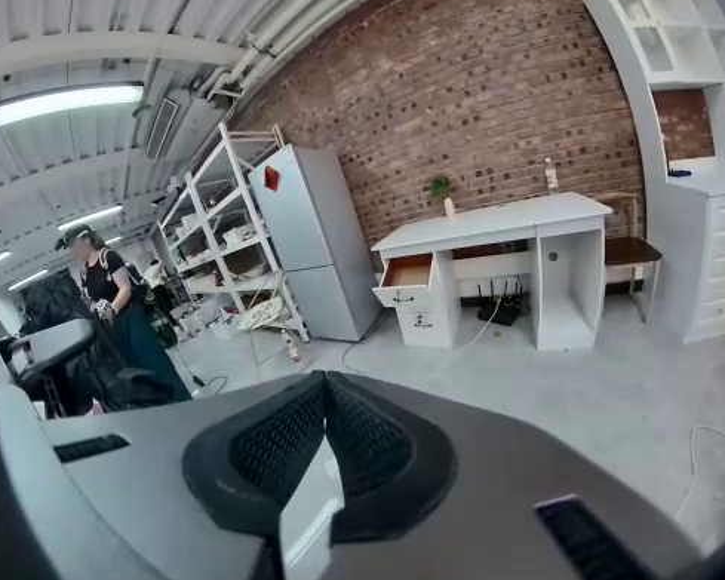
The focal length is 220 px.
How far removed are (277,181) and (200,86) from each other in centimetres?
166.1

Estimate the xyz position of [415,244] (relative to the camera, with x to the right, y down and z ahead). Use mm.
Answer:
(286, -239, 1169)

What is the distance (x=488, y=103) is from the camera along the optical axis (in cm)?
107.4

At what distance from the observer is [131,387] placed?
0.152 meters

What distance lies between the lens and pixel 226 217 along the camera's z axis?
2.283m

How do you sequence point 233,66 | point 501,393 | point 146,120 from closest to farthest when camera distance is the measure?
1. point 501,393
2. point 233,66
3. point 146,120

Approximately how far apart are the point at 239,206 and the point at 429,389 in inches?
91.73

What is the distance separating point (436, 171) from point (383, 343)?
1.309 meters

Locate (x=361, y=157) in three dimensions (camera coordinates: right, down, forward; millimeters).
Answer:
(14, -1063, 1628)

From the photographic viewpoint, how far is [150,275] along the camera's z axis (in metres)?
3.283

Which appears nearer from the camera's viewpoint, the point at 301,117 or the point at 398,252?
the point at 398,252

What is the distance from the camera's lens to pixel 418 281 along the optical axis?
4.323 ft

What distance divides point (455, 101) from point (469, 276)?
120.8 centimetres

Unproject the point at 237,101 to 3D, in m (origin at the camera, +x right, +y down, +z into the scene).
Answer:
(-1.247, -1.968, 1.616)

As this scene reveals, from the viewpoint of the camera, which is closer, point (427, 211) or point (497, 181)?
point (497, 181)

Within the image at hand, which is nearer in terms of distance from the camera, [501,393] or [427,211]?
[501,393]

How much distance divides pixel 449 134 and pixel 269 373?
7.320 feet

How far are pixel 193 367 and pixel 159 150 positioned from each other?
9.010ft

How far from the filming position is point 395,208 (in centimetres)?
171.9

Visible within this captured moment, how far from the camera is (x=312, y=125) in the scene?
64.35 inches

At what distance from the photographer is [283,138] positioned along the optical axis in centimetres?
181.2

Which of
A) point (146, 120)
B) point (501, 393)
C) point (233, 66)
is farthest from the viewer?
point (146, 120)

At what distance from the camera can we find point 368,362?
1.535 metres
